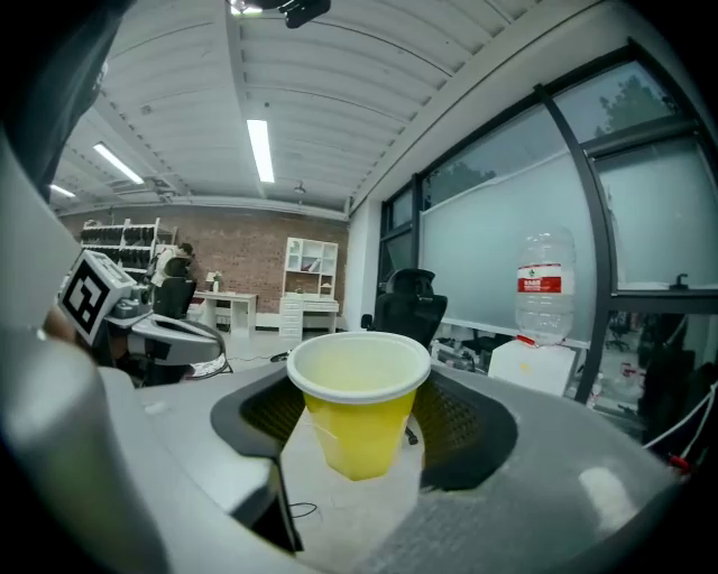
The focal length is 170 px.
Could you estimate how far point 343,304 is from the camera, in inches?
131.5 in

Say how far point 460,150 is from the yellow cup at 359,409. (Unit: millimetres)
2109 mm

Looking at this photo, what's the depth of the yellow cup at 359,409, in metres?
0.061 m

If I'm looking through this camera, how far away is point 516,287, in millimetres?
908 mm

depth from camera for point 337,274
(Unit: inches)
130.5 in

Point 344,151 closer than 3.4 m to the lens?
yes

